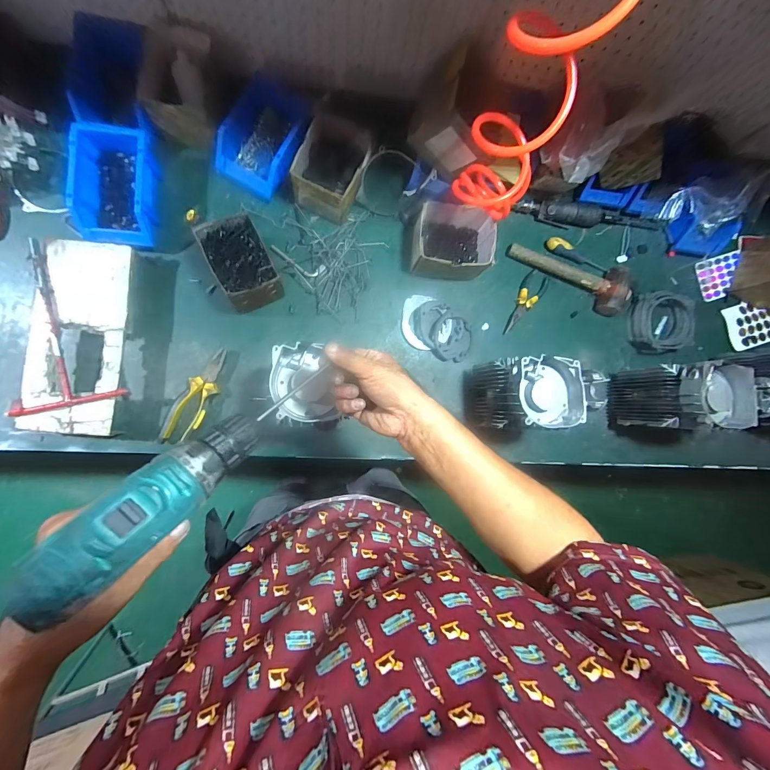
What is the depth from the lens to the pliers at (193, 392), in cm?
66.8
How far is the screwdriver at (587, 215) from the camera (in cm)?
78.0
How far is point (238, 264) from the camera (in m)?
0.607
